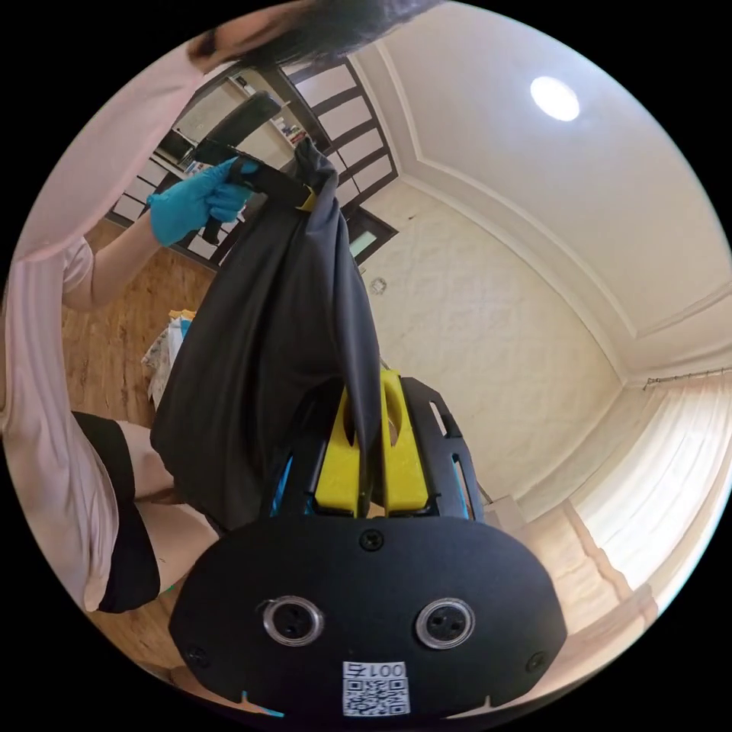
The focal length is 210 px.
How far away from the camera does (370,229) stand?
9.234 ft

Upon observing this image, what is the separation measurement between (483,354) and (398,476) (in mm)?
2439

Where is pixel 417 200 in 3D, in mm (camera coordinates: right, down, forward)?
(731, -2577, 2559)

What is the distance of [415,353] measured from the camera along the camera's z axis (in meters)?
2.415

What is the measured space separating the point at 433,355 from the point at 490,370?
0.664 metres

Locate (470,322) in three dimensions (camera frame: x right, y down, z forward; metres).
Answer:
(1.155, -0.553, 2.225)

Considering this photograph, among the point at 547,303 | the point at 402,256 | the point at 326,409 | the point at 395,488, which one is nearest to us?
the point at 395,488

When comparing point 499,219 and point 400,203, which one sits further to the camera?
point 400,203

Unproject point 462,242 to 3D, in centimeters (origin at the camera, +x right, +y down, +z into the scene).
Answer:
(120.4, -165.6, 230.6)

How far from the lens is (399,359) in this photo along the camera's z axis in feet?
8.125

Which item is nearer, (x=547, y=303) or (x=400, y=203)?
(x=547, y=303)

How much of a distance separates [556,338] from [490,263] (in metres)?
1.178

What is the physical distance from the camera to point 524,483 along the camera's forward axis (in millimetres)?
1821

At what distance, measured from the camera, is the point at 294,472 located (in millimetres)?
65

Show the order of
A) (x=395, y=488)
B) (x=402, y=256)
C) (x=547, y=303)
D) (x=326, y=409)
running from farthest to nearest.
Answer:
1. (x=402, y=256)
2. (x=547, y=303)
3. (x=326, y=409)
4. (x=395, y=488)

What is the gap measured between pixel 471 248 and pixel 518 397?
6.196 feet

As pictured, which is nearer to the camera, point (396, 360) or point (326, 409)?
point (326, 409)

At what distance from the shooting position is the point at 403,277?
2.565 metres

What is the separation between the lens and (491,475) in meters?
1.961

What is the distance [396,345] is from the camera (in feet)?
8.225

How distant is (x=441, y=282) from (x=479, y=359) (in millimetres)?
1029

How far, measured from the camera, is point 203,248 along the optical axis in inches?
79.91

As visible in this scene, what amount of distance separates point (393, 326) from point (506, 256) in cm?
172.1
